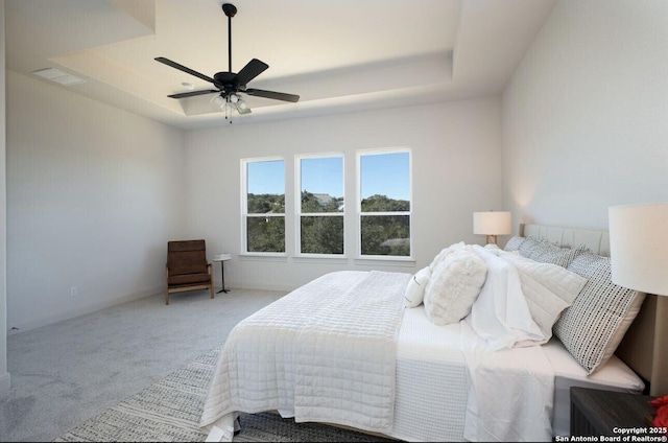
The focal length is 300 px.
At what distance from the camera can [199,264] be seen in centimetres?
476

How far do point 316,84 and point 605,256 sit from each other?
352cm

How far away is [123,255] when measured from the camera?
4.38 metres

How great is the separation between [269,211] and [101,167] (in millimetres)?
2368

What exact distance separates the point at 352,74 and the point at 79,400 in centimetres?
401

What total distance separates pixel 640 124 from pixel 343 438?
211 cm

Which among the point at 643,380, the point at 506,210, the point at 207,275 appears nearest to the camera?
the point at 643,380

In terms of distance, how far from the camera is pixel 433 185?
166 inches

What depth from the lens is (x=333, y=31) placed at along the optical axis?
295cm

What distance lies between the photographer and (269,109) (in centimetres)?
434

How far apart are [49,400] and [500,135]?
5.03 meters

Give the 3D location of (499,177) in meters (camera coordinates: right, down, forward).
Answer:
(2.17, -0.58, 3.99)

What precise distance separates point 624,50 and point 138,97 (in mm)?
4677

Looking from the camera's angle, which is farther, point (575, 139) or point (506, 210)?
point (506, 210)

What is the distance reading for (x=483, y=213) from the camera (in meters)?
3.17

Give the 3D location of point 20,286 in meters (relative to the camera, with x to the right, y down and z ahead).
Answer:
(-3.35, 0.70, 3.24)

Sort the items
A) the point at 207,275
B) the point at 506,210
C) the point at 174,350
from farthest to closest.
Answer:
the point at 207,275 > the point at 506,210 > the point at 174,350

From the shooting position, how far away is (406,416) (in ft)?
4.49

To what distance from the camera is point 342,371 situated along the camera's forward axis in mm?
1441

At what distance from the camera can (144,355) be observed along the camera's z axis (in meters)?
2.62

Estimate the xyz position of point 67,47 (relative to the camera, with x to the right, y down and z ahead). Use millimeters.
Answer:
(-2391, -1558, 2721)

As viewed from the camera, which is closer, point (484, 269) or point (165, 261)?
point (484, 269)

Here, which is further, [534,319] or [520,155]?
[520,155]
